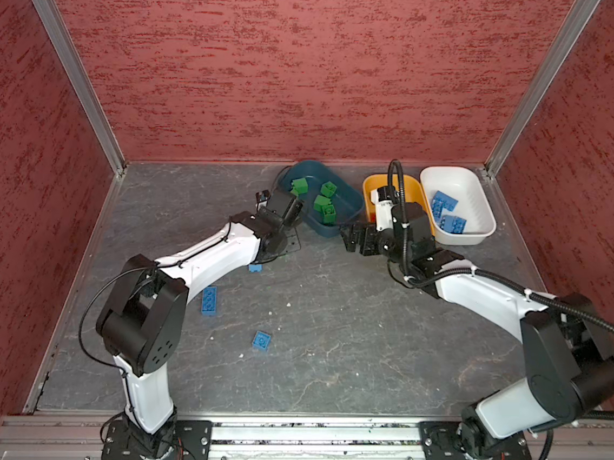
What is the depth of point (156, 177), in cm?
121.1
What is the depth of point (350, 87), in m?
1.05
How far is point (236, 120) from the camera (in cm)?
113.8
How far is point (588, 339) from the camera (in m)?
0.49
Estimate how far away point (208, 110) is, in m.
1.11
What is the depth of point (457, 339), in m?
0.90
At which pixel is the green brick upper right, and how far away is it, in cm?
(322, 203), 110.6 cm
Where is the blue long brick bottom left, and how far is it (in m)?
(261, 340), 0.875 m
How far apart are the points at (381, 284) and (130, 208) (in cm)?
73.0
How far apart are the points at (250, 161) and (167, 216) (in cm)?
32.6
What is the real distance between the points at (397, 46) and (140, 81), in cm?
66.7
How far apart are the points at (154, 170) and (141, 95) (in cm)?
24.2
